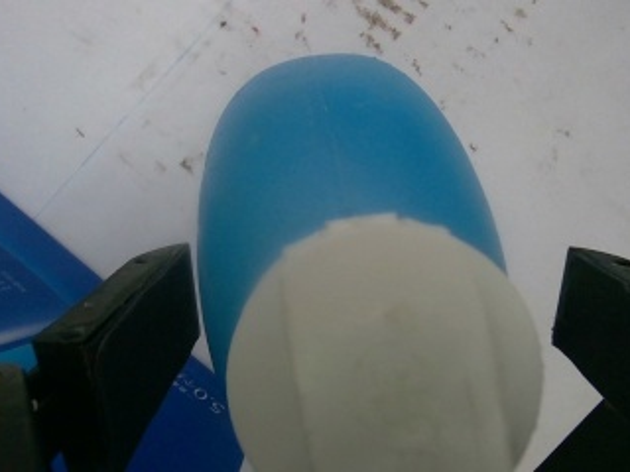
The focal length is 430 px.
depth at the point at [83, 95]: 22.6cm
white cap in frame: Yes
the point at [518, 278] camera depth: 23.1cm
